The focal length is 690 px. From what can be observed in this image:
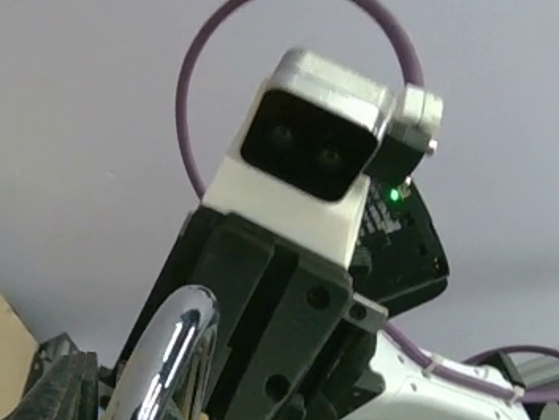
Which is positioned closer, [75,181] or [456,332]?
[75,181]

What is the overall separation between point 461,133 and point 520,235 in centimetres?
14.5

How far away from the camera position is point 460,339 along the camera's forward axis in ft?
2.859

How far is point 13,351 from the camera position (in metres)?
0.699

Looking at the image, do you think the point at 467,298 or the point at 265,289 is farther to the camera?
the point at 467,298

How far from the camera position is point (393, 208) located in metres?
0.319

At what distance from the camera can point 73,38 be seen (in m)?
0.664

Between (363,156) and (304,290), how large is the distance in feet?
0.160

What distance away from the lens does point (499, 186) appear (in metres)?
0.788

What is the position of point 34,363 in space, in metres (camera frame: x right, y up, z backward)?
(-0.276, -0.173, -0.729)

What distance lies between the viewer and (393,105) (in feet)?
0.805

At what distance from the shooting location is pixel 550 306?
0.864m

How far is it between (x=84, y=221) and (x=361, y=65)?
13.20 inches

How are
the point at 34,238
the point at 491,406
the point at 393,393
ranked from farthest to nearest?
the point at 34,238
the point at 491,406
the point at 393,393

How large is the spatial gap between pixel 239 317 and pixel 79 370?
4.51 inches

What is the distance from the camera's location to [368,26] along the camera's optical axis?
2.282 ft

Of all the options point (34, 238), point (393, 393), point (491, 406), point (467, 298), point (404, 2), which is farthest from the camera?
point (467, 298)

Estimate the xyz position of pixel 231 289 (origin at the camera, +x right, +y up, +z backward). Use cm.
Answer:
(-1.7, -2.7, -23.4)

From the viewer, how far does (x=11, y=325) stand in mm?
716

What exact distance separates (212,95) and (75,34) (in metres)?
0.151

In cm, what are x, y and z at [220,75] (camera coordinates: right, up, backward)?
(-6.1, 13.5, -70.0)

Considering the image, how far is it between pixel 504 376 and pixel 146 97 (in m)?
0.416

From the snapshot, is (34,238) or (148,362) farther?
(34,238)
